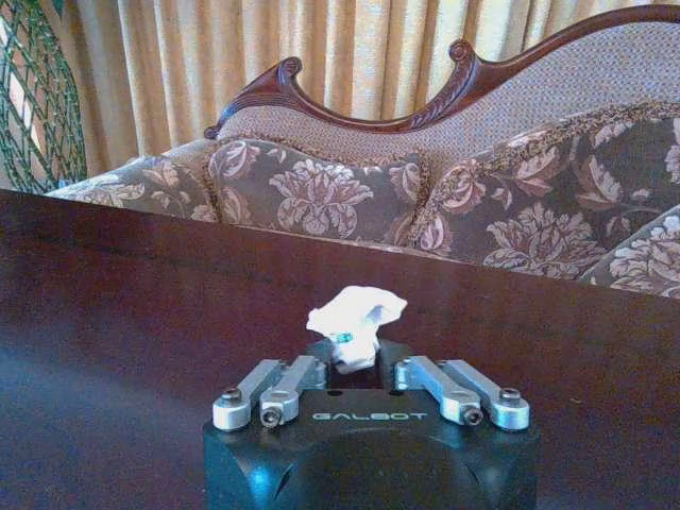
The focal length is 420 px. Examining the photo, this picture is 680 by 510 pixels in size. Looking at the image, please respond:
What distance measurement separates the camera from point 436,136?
1.365 metres

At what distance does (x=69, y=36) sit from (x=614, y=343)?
8.787 feet

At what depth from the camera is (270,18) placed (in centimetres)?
187.4

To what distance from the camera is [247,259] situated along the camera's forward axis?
303mm

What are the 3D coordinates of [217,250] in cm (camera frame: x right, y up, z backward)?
(-8.9, 0.6, -31.5)

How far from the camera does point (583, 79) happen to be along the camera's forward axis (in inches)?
46.34

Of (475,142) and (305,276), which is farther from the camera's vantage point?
(475,142)

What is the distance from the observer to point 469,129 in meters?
1.323

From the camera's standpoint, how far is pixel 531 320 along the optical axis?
25.1 centimetres

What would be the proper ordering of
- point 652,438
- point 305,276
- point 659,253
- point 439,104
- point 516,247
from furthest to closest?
1. point 439,104
2. point 516,247
3. point 659,253
4. point 305,276
5. point 652,438

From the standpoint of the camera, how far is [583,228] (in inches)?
42.22

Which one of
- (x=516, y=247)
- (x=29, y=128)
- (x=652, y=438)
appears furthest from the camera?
(x=29, y=128)

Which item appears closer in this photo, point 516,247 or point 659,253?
point 659,253

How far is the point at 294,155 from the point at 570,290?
112.0 cm

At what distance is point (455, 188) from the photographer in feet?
3.820

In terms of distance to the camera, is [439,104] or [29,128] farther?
[29,128]

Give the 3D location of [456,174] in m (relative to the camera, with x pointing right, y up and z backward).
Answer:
(0.340, 0.234, -1.170)

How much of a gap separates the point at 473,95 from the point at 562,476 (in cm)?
135.8

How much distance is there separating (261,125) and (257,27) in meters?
0.758

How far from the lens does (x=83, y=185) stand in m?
1.060

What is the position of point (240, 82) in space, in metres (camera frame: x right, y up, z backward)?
(-0.466, 0.864, -2.037)

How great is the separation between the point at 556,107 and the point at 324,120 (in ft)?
2.403

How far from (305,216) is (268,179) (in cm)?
16.3
